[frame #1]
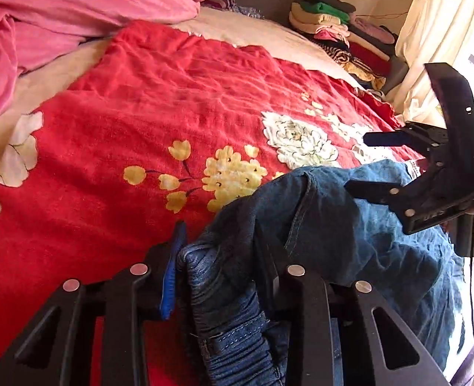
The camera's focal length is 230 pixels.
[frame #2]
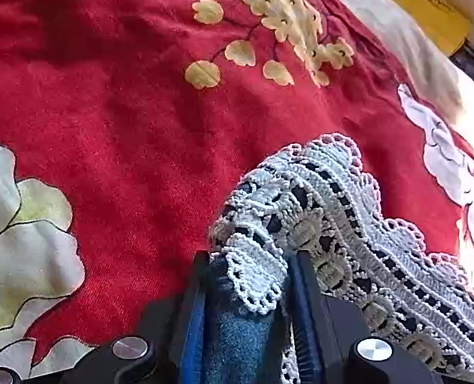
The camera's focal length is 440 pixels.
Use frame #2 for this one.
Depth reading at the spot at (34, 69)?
182 millimetres
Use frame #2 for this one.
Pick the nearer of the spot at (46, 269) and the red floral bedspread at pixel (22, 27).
The spot at (46, 269)
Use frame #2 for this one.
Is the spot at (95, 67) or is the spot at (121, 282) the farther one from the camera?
The spot at (95, 67)
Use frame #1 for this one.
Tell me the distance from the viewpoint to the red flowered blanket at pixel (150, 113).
181 millimetres
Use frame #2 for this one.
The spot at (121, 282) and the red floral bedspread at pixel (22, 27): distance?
135 millimetres
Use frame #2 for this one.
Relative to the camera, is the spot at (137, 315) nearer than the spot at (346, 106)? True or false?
True
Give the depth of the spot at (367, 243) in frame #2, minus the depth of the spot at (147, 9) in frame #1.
-260 millimetres
